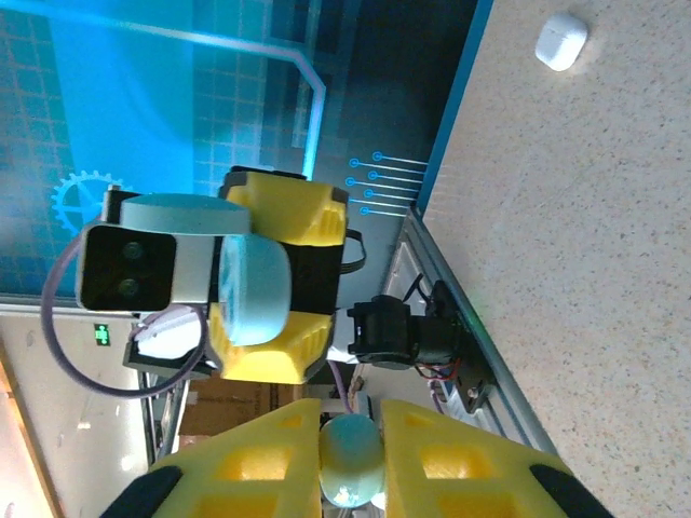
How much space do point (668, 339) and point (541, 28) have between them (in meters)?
0.357

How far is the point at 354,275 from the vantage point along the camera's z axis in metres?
0.896

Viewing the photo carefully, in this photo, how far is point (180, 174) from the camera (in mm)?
731

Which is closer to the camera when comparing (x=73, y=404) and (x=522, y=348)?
(x=522, y=348)

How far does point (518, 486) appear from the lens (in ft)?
0.188

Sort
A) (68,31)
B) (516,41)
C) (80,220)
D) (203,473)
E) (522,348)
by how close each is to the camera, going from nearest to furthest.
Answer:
(203,473) → (522,348) → (516,41) → (68,31) → (80,220)

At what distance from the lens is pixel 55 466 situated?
3996 mm

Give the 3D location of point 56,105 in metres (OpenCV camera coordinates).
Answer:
(-0.449, -0.244, 0.646)

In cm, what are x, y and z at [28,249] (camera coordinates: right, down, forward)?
(-58.7, -2.5, 77.1)

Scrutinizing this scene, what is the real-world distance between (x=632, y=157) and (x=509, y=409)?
11.05 inches

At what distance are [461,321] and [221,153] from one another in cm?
47.8

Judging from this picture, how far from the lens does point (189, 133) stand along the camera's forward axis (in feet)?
2.279

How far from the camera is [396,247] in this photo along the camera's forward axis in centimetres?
86.7

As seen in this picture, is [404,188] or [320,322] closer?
[320,322]

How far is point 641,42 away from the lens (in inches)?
13.22

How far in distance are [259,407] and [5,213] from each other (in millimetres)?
1596

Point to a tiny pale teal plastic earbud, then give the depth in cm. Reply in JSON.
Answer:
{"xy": [351, 459], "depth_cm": 8.4}

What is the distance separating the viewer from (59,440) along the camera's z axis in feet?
12.869
